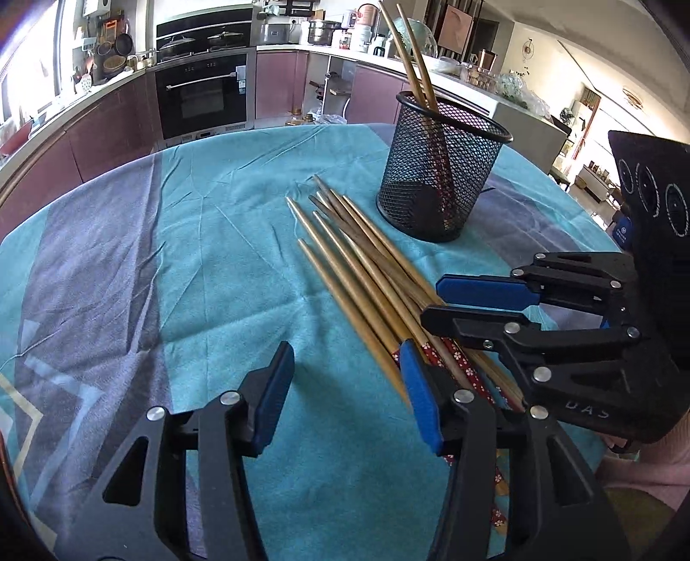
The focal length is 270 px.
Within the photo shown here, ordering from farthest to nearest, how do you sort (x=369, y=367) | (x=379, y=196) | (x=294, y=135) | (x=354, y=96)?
(x=354, y=96)
(x=294, y=135)
(x=379, y=196)
(x=369, y=367)

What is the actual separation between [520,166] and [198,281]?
52.4 cm

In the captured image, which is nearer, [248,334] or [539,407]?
[539,407]

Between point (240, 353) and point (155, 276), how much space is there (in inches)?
3.33

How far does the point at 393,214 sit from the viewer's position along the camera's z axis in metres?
0.205

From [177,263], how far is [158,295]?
0.089ft

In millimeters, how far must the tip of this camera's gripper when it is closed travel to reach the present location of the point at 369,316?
27

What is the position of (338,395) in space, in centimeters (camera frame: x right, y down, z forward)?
(-0.4, 5.7, 12.1)

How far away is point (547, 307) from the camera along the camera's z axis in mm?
177

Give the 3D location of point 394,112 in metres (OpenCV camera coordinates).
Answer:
(0.194, -0.675, 0.918)

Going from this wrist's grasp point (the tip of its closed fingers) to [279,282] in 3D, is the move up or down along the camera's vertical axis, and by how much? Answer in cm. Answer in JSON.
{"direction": "up", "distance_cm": 3.3}

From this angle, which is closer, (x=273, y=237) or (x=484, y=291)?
(x=484, y=291)

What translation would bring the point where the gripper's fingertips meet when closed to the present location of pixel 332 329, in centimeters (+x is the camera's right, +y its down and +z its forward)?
(-0.8, -0.7, 1.3)

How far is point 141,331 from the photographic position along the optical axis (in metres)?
0.119

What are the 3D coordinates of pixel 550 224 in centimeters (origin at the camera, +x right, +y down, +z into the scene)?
(27.0, -7.2, 27.0)

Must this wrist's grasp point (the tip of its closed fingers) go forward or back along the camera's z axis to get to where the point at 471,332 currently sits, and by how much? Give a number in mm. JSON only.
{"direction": "back", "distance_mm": 23}

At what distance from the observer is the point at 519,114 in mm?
555

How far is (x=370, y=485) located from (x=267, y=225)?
17.6 cm

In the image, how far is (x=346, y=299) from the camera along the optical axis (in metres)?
0.156

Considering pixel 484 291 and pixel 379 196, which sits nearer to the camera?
pixel 484 291

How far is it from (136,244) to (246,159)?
0.140 metres

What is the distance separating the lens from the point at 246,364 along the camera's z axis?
0.403 ft

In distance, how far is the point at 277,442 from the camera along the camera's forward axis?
10.2cm

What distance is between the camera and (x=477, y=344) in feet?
0.345

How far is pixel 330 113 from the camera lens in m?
1.512

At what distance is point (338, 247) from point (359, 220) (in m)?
0.034

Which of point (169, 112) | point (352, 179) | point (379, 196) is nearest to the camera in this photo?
point (379, 196)
